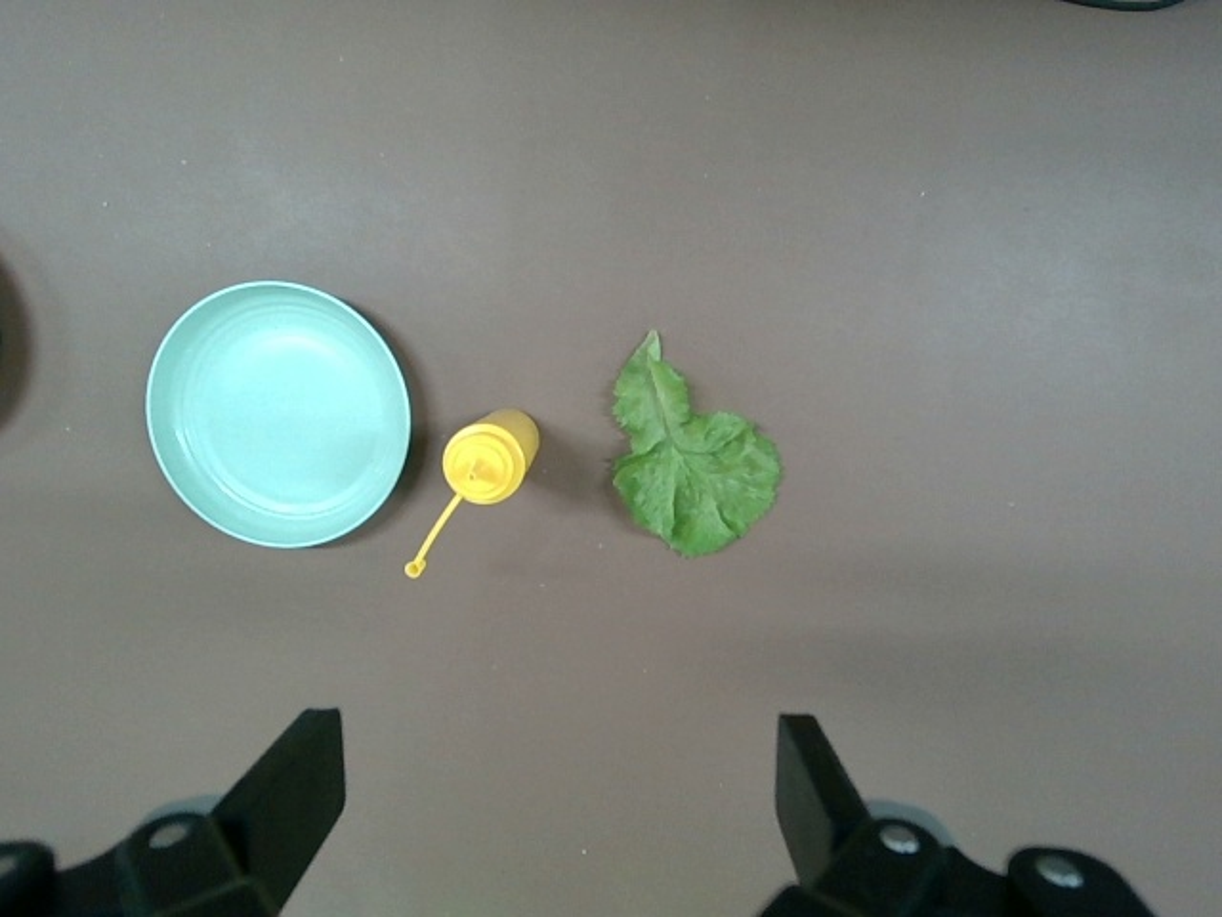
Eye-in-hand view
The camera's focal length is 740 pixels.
Which horizontal direction in the frame leads the yellow squeeze bottle seen at 489,453 to the mint-green plate seen at 277,409?
Answer: left
Measured against the leaf seen at 697,478, does the mint-green plate seen at 277,409 sit left or right in the frame?
Answer: left
Looking at the gripper camera image, is the mint-green plate seen at 277,409 narrower than 40 cm?
Answer: yes
